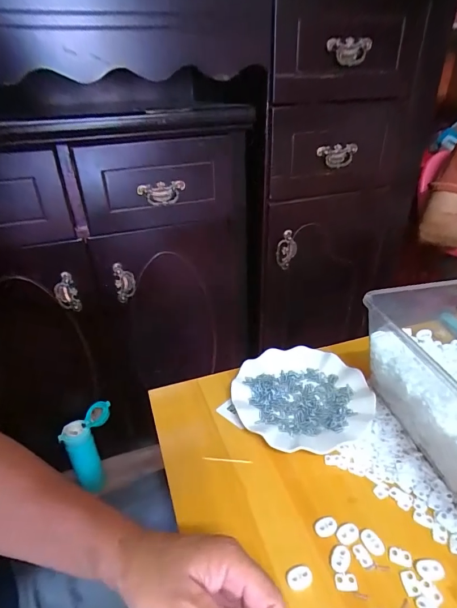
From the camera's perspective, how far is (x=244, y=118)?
667 millimetres

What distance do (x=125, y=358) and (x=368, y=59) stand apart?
80.0 cm

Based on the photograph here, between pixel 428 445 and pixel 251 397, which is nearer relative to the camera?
pixel 428 445

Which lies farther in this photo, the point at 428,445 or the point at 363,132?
the point at 363,132

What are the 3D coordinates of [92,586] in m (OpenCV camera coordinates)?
(-0.147, 0.304, 0.397)

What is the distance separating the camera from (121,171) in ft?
2.136

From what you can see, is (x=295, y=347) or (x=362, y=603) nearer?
(x=362, y=603)

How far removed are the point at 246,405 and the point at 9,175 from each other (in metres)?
0.522

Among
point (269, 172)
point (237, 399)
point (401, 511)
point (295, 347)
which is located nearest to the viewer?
point (401, 511)

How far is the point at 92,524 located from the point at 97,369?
1.973 ft

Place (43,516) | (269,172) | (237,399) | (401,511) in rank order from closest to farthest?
(43,516), (401,511), (237,399), (269,172)

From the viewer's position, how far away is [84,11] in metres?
0.486

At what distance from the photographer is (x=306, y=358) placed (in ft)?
1.842

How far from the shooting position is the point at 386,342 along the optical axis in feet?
1.607

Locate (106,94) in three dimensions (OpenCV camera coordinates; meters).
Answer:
(-0.317, -0.544, 0.956)

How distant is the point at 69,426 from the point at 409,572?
29.38 inches

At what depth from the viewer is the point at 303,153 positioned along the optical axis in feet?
2.415

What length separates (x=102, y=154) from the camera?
62.0cm

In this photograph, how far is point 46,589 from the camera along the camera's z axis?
1.263 ft

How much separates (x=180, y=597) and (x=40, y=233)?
24.02 inches

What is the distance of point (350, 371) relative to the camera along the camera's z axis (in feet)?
1.751

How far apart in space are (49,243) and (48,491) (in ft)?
1.579

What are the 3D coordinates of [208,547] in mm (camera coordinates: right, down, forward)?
(-15, 182, 275)
